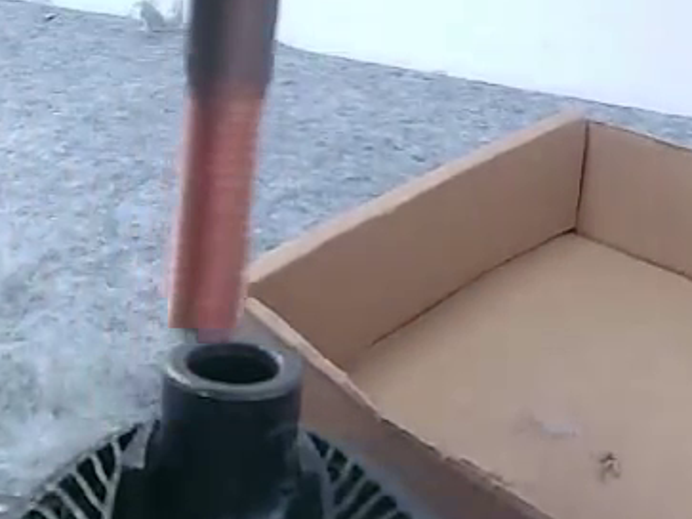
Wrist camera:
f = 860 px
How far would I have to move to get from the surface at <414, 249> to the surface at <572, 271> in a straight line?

6.7 cm

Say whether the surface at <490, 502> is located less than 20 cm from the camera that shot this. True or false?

True.

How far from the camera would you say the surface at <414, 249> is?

Estimated at 22.7 cm.

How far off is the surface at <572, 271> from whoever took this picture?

27.0 cm, roughly.

